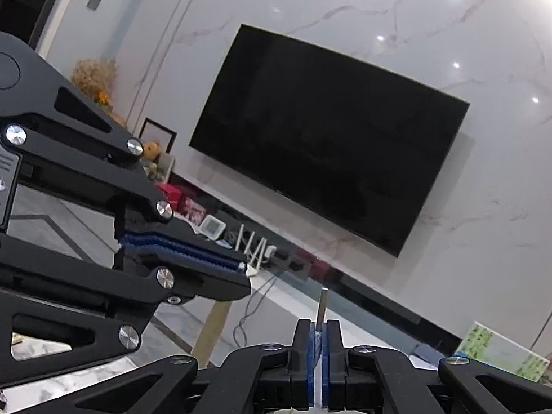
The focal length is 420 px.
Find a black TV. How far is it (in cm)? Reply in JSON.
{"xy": [327, 170], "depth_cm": 179.3}
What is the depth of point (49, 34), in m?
2.123
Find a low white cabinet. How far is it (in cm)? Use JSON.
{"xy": [356, 298], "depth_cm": 187.2}
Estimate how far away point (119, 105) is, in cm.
245.9
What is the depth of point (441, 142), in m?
1.609
